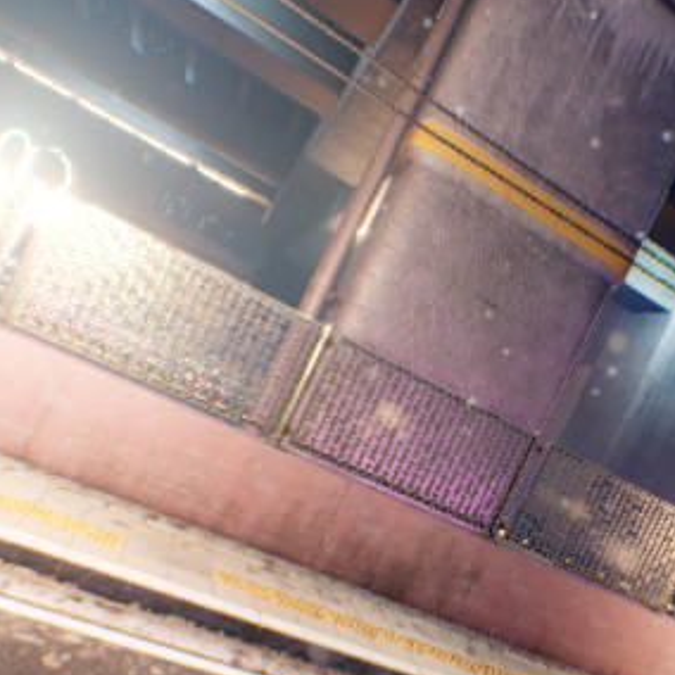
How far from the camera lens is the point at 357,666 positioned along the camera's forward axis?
561 centimetres

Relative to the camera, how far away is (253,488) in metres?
7.45

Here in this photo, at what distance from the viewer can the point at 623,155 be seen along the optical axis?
9.76m

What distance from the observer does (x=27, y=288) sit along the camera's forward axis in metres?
7.15

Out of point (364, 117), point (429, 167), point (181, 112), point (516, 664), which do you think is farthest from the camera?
point (181, 112)

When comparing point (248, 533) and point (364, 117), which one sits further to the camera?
point (364, 117)

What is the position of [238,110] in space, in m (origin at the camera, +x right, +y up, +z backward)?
(-3.03, 7.53, -29.47)

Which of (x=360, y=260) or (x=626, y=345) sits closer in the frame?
(x=360, y=260)

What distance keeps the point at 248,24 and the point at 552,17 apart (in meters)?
10.4

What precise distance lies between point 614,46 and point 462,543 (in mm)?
6427

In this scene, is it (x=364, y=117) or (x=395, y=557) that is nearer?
(x=395, y=557)

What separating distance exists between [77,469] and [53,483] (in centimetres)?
28

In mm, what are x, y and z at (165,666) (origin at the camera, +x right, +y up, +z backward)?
(-1040, -2032, -4673)

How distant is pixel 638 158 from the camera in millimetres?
9793

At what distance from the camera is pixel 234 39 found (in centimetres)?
1918

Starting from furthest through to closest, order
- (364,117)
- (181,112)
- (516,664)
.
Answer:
(181,112) > (364,117) > (516,664)

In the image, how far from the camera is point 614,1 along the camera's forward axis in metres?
9.71

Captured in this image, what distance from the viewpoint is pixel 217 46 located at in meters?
20.2

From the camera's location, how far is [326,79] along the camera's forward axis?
18.9m

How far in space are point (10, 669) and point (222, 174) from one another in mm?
32176

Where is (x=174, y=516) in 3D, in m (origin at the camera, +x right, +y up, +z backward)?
(-1.47, -1.72, -7.34)

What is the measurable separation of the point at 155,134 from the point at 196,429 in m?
29.1

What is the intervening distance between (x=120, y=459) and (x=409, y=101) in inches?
215
